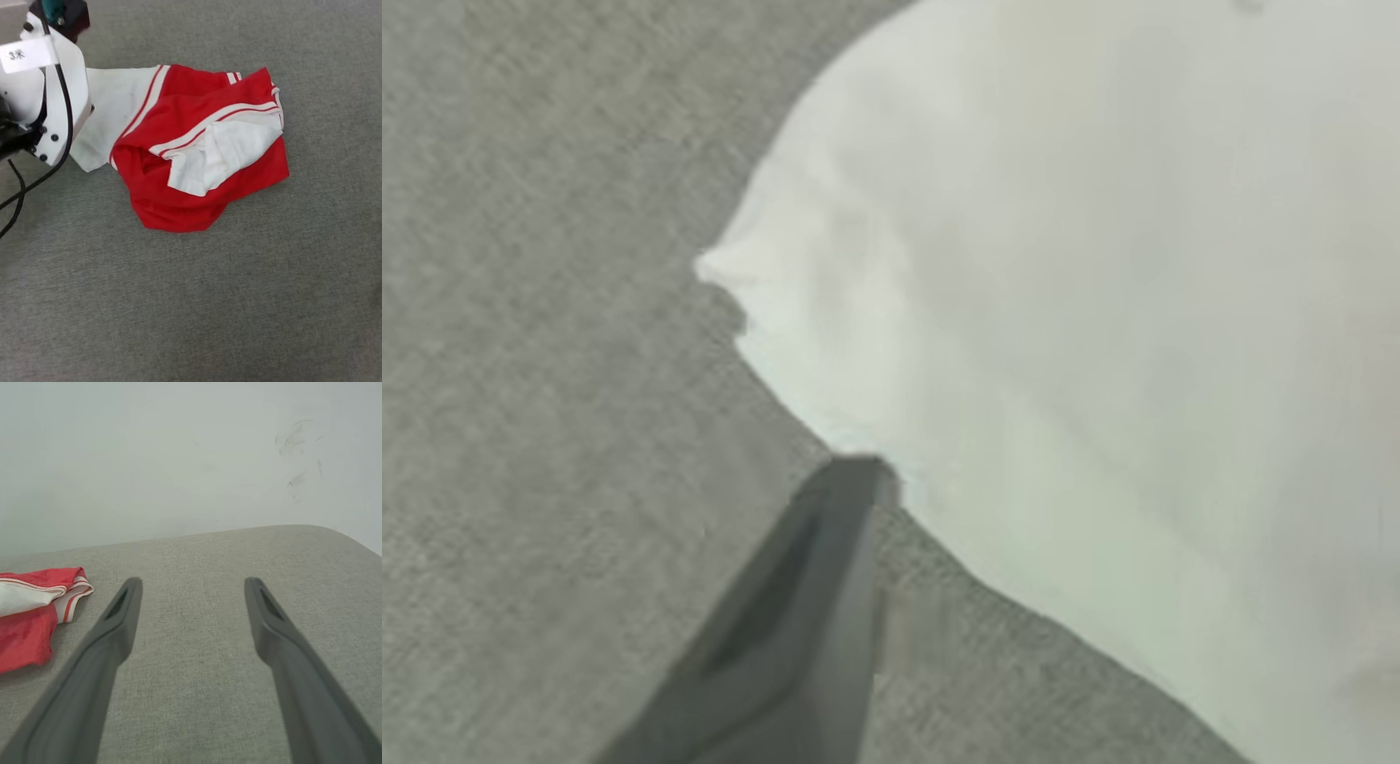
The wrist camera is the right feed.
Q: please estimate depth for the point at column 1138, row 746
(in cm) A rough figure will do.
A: Around 16 cm
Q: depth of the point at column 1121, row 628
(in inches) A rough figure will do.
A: Around 6 in
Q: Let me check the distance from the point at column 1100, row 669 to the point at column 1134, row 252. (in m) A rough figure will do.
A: Around 0.05 m
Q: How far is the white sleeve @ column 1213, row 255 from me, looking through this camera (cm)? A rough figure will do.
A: Around 15 cm
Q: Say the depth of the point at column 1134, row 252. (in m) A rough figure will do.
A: Around 0.16 m
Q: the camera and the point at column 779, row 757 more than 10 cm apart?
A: No
